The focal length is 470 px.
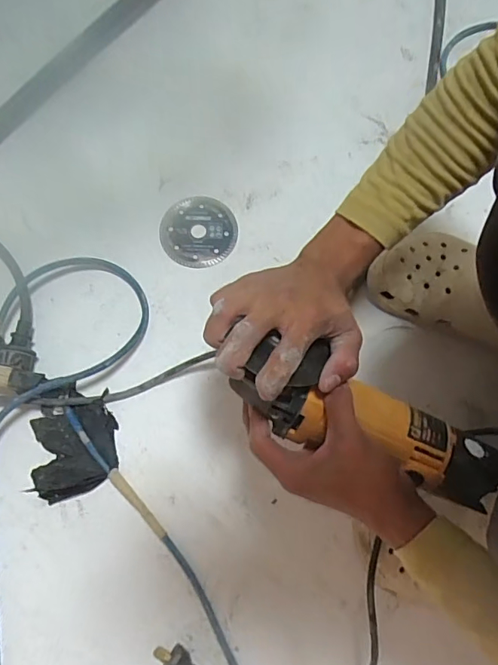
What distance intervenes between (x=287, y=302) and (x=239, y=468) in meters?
0.247

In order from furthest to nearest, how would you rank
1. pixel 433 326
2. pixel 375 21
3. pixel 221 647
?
pixel 375 21
pixel 433 326
pixel 221 647

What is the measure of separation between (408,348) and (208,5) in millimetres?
563

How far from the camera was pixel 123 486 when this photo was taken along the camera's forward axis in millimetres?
515

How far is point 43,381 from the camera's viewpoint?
0.526m

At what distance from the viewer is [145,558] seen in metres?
0.496

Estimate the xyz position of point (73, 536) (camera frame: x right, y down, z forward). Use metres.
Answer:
(-0.191, 0.222, 0.501)

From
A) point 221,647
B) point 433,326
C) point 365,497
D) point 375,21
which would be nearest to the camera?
point 365,497

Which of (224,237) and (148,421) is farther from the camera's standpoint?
(224,237)

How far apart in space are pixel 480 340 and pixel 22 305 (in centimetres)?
54.2

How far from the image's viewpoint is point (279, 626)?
0.490 meters

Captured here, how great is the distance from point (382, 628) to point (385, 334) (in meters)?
0.323

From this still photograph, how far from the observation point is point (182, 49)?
0.711m

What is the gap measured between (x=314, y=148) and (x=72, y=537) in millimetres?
586

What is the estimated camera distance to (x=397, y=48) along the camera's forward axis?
0.731 metres

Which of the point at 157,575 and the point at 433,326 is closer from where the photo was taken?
the point at 157,575

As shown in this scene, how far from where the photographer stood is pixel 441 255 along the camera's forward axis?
0.569 meters

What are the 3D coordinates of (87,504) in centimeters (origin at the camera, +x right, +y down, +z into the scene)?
(-17.8, 18.9, 51.1)

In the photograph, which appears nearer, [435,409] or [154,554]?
[154,554]

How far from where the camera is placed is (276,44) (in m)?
0.722

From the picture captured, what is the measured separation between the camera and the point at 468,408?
1.830 ft

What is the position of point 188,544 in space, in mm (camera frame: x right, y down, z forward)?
(-65, 229, 501)

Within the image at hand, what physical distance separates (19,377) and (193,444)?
0.671ft
